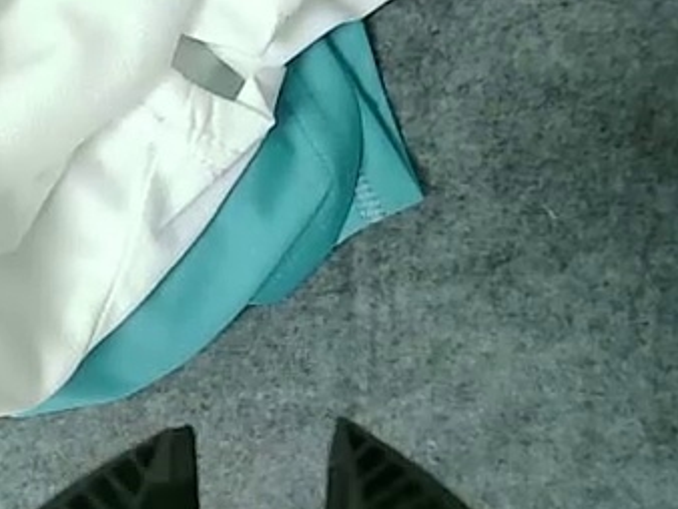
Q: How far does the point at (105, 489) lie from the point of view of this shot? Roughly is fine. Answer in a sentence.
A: The z-distance from the camera to the point at (105, 489) is 11 cm.
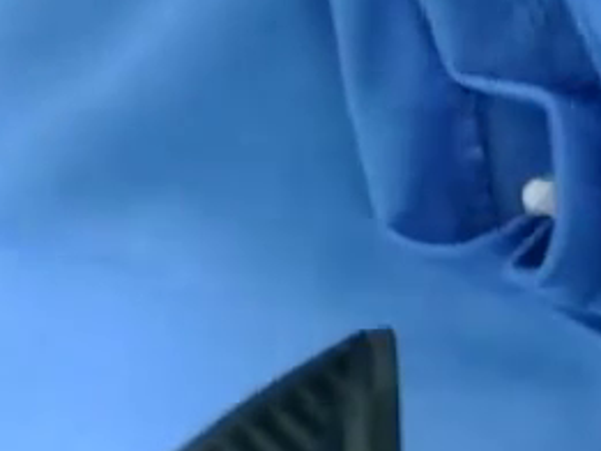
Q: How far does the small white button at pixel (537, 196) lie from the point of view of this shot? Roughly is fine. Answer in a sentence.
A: The z-distance from the camera to the small white button at pixel (537, 196) is 12 cm.
